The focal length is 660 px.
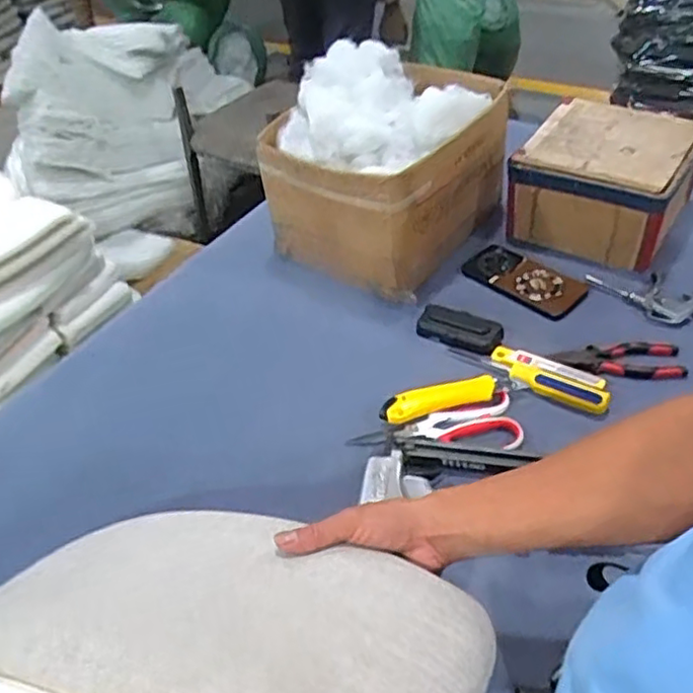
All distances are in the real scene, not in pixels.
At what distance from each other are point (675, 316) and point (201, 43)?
2386 millimetres

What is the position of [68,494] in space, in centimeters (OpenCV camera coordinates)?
(-32.7, 17.5, 77.4)

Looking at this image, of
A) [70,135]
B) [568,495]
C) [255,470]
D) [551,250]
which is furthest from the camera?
[70,135]

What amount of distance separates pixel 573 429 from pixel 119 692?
52.0 cm

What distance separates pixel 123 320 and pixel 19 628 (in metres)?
0.569

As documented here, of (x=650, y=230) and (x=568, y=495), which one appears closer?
(x=568, y=495)

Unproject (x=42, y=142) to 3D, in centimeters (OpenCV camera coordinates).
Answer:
(-102.9, -69.0, 222.5)

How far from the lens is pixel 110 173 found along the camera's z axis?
2.281 meters

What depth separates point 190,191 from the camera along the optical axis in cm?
238.5

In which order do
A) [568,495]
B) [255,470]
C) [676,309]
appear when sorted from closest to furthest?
[568,495], [255,470], [676,309]

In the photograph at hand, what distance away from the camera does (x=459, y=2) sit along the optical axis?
7.001 ft

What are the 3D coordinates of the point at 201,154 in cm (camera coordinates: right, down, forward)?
(-47.7, -63.0, 216.1)

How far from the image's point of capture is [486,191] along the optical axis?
3.242ft

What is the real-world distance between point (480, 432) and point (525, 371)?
100 mm

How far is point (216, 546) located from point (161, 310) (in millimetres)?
523

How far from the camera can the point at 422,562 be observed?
1.674 feet

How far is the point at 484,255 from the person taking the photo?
3.145 feet

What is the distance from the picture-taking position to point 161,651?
1.412 feet

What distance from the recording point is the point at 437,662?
0.408 metres

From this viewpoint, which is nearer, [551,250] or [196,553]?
[196,553]

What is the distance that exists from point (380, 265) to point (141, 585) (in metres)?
0.514

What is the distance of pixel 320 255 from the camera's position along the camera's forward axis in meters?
0.958

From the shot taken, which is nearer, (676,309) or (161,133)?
(676,309)
